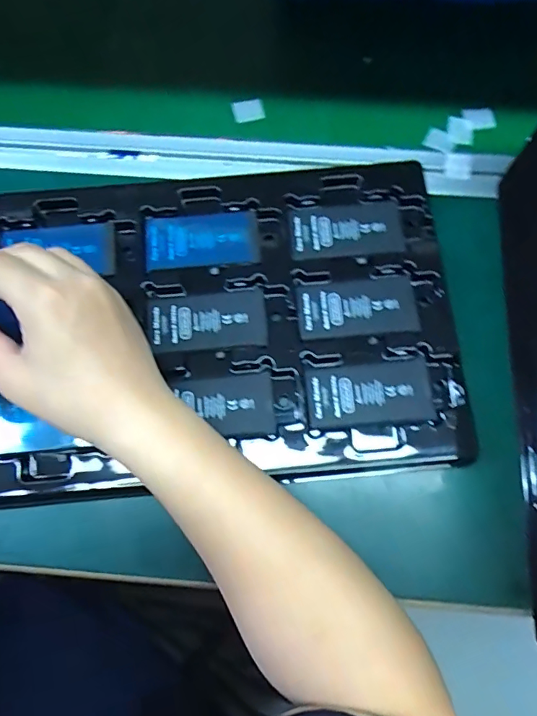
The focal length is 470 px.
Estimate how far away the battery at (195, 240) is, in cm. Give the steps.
Endpoints: (145, 245), (258, 237)
Physical span ≈ 8.6 cm
Apparent span = √((258 − 145)² + (245 − 237)²) = 113 px
Distance = focal length × physical span / apparent span = 470 × 8.6 / 113 = 35.8 cm
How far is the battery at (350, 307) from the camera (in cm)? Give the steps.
Endpoints: (298, 313), (415, 303)
Physical span ≈ 8.4 cm
Apparent span = √((415 − 298)² + (313 − 303)²) = 117 px
Distance = focal length × physical span / apparent span = 470 × 8.4 / 117 = 33.7 cm
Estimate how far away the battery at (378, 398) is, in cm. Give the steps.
Endpoints: (306, 400), (431, 388)
Physical span ≈ 8.6 cm
Apparent span = √((431 − 306)² + (400 − 388)²) = 126 px
Distance = focal length × physical span / apparent span = 470 × 8.6 / 126 = 32.1 cm
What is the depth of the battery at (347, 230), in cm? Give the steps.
Endpoints: (290, 236), (401, 227)
Physical span ≈ 8.4 cm
Apparent span = √((401 − 290)² + (236 − 227)²) = 111 px
Distance = focal length × physical span / apparent span = 470 × 8.4 / 111 = 35.6 cm
